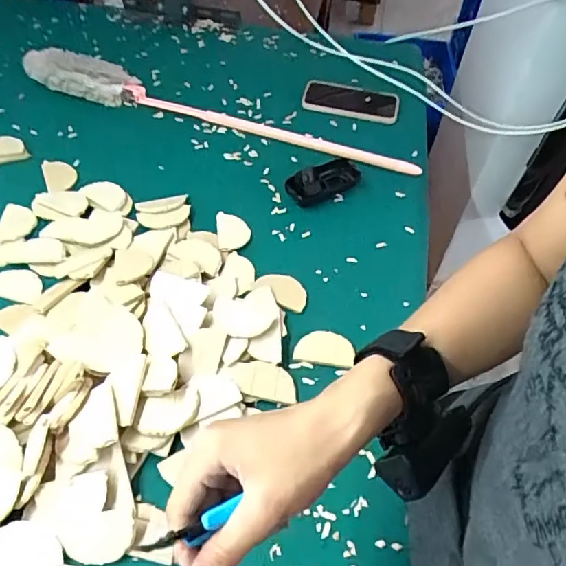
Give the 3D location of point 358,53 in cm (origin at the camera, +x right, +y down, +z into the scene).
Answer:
(13.7, -41.3, 91.9)

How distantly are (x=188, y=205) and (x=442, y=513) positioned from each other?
1.622 feet

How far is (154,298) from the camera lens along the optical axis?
55.5 cm

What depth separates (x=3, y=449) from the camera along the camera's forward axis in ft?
1.501

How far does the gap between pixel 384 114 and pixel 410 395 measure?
2.140 feet

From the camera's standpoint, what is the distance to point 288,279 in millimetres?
631

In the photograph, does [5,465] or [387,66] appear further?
[387,66]

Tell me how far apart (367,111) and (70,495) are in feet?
2.285

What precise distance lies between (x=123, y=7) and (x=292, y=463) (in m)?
1.056

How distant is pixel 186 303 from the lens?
556 mm

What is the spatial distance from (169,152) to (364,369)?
578 millimetres

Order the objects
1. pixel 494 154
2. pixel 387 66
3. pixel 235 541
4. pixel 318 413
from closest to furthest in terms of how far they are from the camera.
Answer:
pixel 235 541 → pixel 318 413 → pixel 387 66 → pixel 494 154

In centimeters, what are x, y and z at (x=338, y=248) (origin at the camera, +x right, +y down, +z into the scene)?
(7.3, -4.4, 66.6)

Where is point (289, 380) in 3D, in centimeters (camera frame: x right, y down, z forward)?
(0.7, 10.5, 54.6)

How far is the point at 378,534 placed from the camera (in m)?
0.459

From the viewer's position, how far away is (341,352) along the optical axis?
0.570m

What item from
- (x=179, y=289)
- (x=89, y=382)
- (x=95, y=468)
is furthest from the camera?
(x=179, y=289)

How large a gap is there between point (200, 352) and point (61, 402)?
139 millimetres

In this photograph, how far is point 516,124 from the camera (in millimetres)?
908

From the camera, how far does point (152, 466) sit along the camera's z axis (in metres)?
0.488

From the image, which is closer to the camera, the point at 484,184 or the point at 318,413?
the point at 318,413

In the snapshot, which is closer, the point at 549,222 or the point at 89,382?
the point at 549,222

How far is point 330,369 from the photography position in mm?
561
